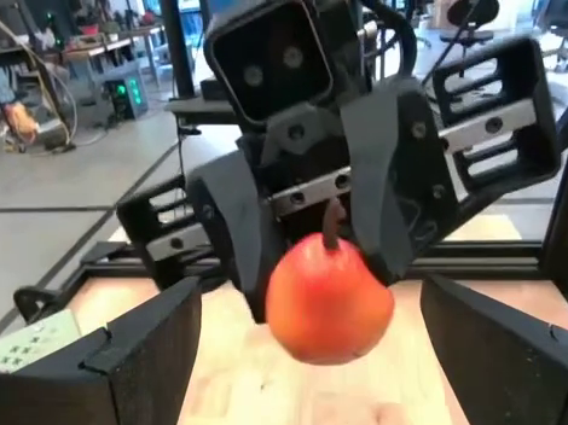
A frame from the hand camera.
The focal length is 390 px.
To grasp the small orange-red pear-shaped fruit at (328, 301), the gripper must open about 2.8 centimeters.
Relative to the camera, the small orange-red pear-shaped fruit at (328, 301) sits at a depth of 8.6 centimeters.
